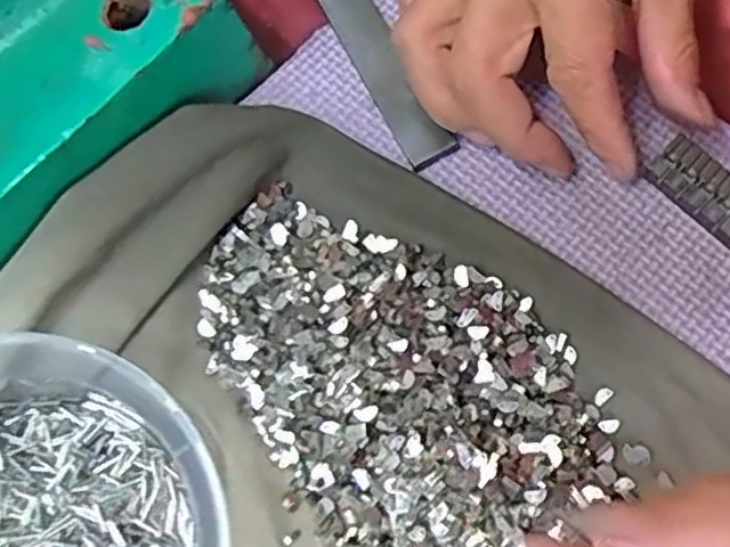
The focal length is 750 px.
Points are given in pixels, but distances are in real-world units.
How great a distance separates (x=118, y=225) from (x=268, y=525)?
10.3 centimetres

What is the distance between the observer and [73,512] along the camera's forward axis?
0.778 ft

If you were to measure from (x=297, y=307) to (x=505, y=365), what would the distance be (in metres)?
0.07

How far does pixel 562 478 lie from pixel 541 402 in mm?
24

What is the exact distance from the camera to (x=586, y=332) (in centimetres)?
23.6

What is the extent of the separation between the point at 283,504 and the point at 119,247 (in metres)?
0.10

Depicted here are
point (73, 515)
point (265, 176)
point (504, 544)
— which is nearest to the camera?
point (504, 544)

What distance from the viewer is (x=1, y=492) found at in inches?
9.56

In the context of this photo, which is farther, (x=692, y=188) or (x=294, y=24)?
(x=294, y=24)

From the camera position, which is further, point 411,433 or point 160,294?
point 160,294

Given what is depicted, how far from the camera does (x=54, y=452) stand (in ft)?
0.79

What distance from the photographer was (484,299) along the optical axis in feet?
0.79

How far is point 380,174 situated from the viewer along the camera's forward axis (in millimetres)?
261

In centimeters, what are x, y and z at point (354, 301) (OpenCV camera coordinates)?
(-0.2, 0.8, 23.9)

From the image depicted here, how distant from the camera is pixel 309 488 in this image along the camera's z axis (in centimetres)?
23.8

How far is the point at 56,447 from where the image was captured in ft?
0.79

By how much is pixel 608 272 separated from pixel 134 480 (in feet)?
0.52

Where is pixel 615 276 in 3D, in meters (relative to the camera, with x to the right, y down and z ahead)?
(0.084, 0.001, 0.242)

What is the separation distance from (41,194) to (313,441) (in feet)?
0.37

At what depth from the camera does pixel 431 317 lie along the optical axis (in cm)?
23.7

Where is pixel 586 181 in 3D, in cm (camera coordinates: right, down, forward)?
(7.7, -3.2, 25.1)

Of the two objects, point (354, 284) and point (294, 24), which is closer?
point (354, 284)

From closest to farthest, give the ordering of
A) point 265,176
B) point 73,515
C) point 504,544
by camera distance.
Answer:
point 504,544
point 73,515
point 265,176
